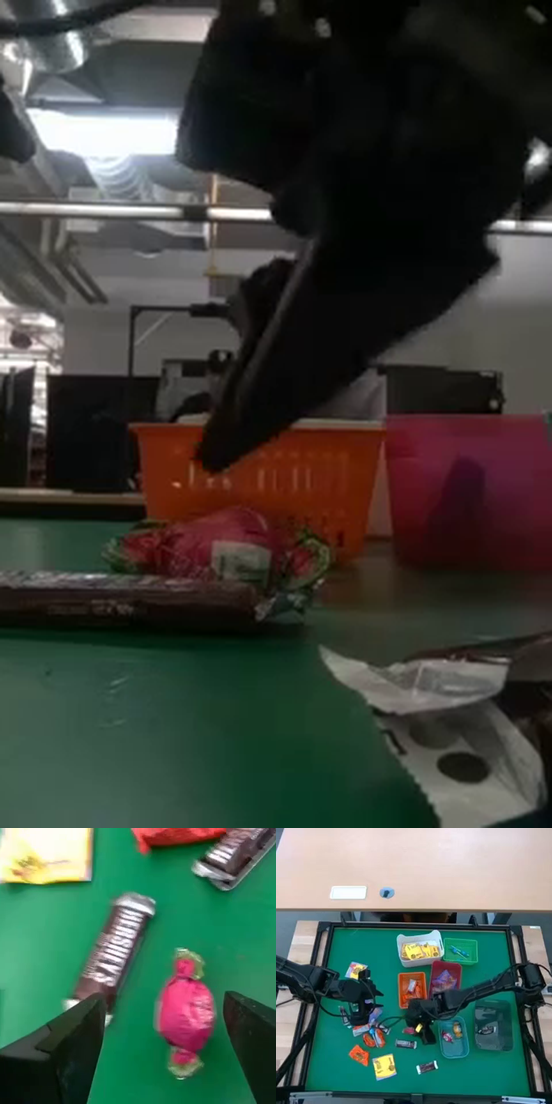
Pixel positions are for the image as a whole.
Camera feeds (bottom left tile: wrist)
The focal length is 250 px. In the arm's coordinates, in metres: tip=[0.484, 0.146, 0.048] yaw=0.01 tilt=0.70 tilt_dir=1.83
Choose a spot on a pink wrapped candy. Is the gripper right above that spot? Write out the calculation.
Pink wrapped candy: at (185, 1012)
Spot straight below the gripper: (168, 1014)
Error right in the picture ≈ 0.009 m
Error up in the picture ≈ 0.000 m
Picture right, in the arm's axes = (cos(yaw), sin(yaw)) = (cos(0.01), sin(0.01)) = (1.000, 0.010)
Picture up, in the arm's axes = (-sin(yaw), cos(yaw)) = (-0.010, 1.000)
Move = error right × picture right + error up × picture up = 0.009 × (1.000, 0.010) + 0.000 × (-0.010, 1.000) = (0.009, 0.000) m
New position = tip + move = (0.484, 0.146) + (0.009, 0.000) = (0.493, 0.146) m
Length of the move = √(0.009² + 0.000²) = 0.009 m
Lined up (within 0.02 m)? 0.009 < 0.02, so yes
